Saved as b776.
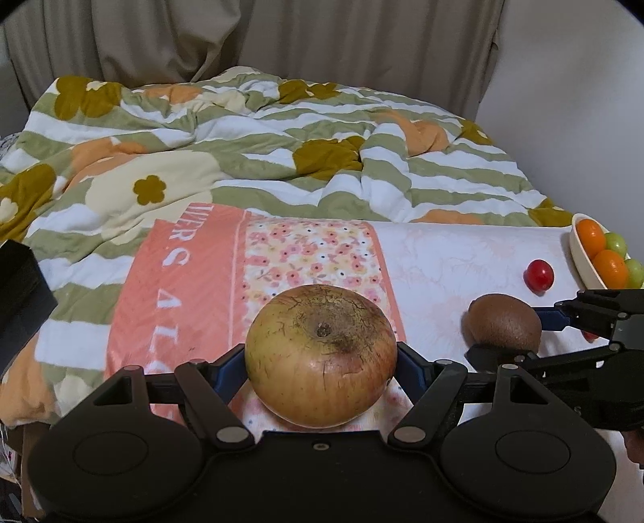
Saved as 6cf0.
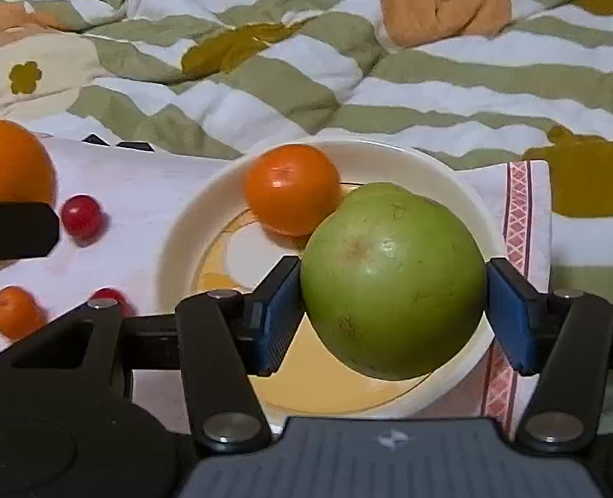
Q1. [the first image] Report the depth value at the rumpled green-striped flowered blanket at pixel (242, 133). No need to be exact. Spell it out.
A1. Sixty-four centimetres.

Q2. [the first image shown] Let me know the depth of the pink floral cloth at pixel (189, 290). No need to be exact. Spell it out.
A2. Nineteen centimetres.

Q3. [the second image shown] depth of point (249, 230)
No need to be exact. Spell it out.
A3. Thirty-six centimetres.

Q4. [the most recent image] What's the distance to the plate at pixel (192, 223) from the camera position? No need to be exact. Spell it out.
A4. Thirty-four centimetres.

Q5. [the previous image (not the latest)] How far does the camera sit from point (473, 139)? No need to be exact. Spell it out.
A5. Eighty-eight centimetres.

